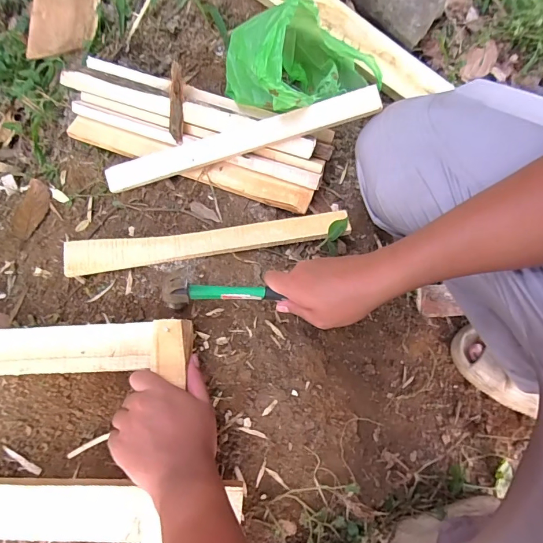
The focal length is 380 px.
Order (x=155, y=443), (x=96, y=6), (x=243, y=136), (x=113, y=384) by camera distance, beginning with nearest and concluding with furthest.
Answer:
(x=155, y=443) → (x=113, y=384) → (x=243, y=136) → (x=96, y=6)

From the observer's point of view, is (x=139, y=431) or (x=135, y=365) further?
(x=135, y=365)

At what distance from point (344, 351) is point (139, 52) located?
0.629 m

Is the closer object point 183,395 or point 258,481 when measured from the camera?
point 183,395

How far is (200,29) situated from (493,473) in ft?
2.870

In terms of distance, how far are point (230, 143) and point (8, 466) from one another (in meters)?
0.495

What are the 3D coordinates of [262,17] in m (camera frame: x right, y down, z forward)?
(-0.012, -0.328, 0.480)

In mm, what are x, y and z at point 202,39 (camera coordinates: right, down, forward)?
(-121, -404, 647)

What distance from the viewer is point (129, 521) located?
416 millimetres

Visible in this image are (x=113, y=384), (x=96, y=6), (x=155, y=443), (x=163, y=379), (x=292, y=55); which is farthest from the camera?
(x=96, y=6)

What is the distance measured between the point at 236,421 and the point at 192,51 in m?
0.606

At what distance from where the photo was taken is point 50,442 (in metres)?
0.456

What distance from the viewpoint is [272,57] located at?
18.70 inches

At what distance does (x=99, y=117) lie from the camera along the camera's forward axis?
0.581 metres

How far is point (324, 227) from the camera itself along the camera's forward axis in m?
0.536

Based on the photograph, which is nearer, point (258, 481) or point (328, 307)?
point (328, 307)

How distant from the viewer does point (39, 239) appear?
56.6 cm

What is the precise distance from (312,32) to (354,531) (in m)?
0.712

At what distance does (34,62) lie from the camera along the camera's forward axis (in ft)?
2.498

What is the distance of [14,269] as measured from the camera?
0.546 meters

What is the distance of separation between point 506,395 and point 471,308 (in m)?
0.176

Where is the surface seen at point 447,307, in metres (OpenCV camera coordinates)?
(0.305, 0.063, 0.673)

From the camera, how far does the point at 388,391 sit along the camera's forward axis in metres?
0.613
